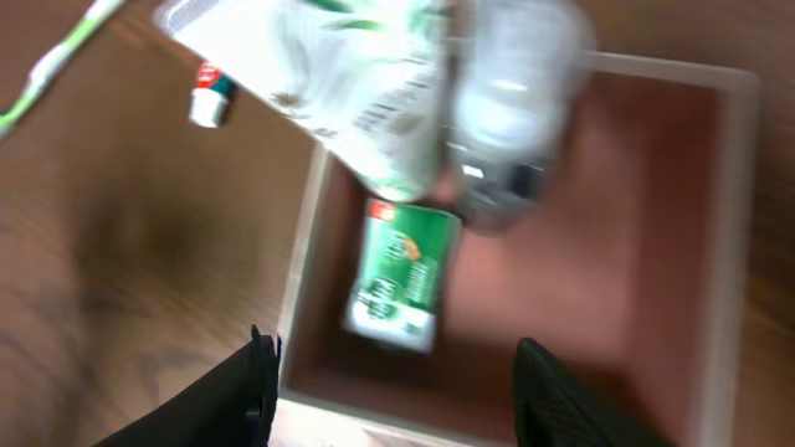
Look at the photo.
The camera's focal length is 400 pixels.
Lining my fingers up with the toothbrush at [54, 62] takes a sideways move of 0.287 meters left.
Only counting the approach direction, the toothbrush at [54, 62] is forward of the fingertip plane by 0.286 meters.
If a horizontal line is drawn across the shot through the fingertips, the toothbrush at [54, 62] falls above it.
